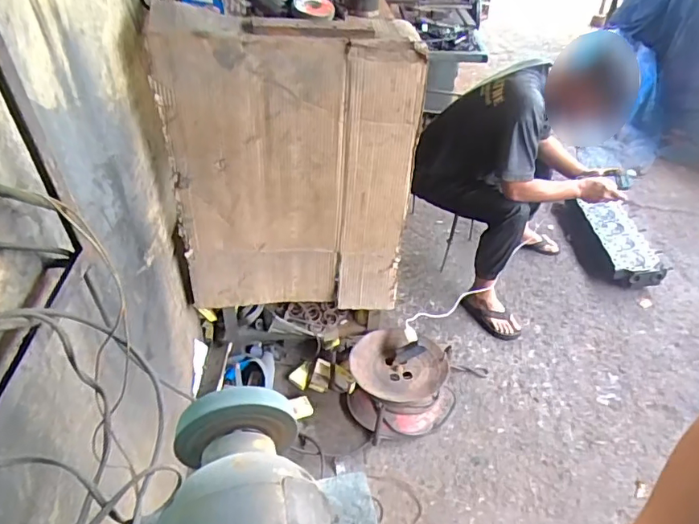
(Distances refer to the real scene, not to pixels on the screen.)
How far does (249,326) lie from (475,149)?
2.915 feet

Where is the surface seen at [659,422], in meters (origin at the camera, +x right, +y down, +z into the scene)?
(0.972, 0.504, 1.546)

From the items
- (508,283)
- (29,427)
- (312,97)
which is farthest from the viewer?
(508,283)

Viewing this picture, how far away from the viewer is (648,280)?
1952 mm

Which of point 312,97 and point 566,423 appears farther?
point 566,423

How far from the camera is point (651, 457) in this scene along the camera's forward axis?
1.45 metres

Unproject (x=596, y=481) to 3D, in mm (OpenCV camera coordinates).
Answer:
(691, 614, 1391)

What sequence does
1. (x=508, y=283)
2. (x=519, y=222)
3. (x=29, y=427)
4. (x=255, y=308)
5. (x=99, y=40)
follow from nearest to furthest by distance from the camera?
(x=29, y=427) → (x=99, y=40) → (x=255, y=308) → (x=519, y=222) → (x=508, y=283)

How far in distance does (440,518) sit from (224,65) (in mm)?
1187

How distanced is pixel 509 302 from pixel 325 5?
1.29m

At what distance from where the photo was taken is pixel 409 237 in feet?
7.01

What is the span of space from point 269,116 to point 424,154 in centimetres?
70.6

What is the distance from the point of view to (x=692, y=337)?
1.83 meters

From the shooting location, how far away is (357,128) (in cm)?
111.6

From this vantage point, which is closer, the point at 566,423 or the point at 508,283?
the point at 566,423

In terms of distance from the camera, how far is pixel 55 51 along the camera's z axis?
76.9 centimetres

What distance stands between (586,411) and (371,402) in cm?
69.7

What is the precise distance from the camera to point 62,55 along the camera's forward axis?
2.585 feet

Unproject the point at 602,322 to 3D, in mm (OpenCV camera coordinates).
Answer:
(945, 227, 1862)

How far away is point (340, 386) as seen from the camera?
62.26 inches

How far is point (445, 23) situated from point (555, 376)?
1537mm

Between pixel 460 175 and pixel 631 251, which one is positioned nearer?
pixel 460 175

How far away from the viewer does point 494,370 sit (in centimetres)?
169.2
